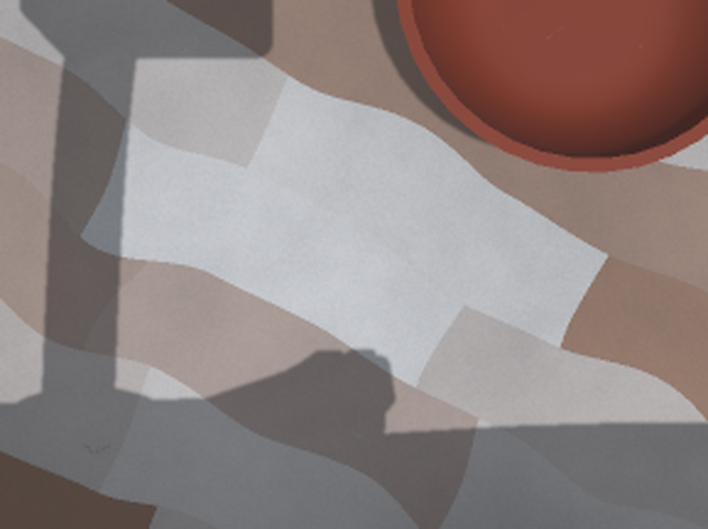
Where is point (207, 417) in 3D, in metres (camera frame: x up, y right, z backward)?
(-0.037, -0.035, -0.194)

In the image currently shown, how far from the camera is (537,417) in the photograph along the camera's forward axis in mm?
186

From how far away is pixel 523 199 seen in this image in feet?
0.628

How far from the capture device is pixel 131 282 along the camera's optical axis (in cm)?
19.8

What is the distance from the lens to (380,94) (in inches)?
7.74

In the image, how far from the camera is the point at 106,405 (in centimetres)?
19.6

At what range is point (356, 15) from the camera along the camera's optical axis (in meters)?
0.199

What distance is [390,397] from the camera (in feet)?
0.624

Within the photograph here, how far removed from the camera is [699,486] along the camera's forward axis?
0.181 m

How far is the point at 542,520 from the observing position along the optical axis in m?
0.184
